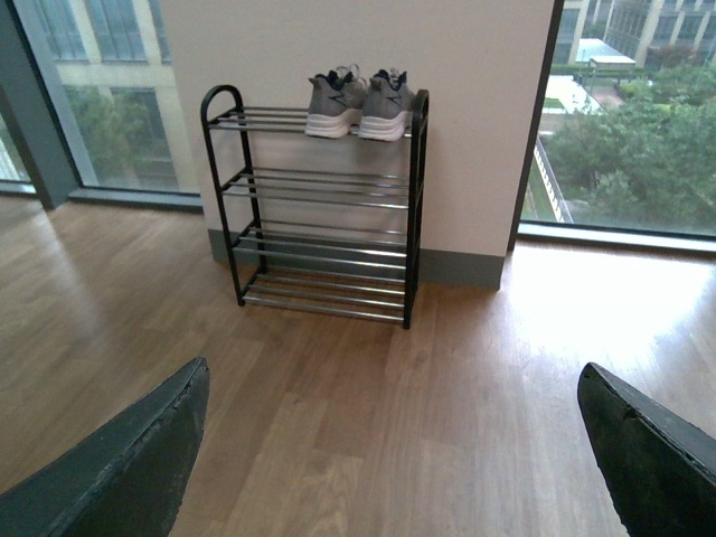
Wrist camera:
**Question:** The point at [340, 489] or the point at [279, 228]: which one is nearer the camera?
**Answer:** the point at [340, 489]

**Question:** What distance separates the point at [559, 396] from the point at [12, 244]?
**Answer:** 176.1cm

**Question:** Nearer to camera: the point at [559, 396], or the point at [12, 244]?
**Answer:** the point at [559, 396]

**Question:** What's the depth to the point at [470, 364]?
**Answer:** 100.6cm

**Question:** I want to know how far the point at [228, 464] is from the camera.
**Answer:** 82.0cm

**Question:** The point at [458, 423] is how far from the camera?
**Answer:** 87.5cm

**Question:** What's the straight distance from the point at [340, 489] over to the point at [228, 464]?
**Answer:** 21.6cm

